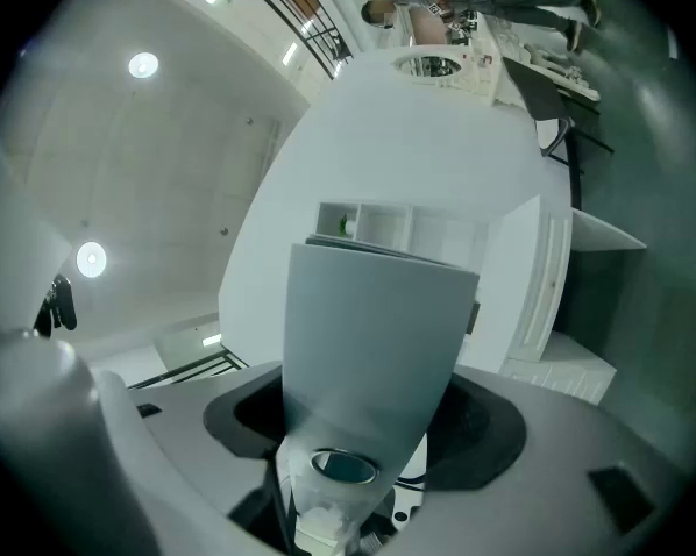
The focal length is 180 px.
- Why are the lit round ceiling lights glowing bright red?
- They aren't red; they're glowing white.
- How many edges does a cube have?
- A cube has 12 edges.
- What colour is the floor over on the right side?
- Dark green
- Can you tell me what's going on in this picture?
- A fisheye view turned on its side shows a gripper in front of a pale panel, with white shelving, an open white cabinet, ceiling lights and a person standing in the background of a room.
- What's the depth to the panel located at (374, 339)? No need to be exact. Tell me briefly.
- Roughly 3 in from the viewpoint.
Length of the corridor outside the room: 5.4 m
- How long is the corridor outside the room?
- The corridor outside the room is 5.4 m long.
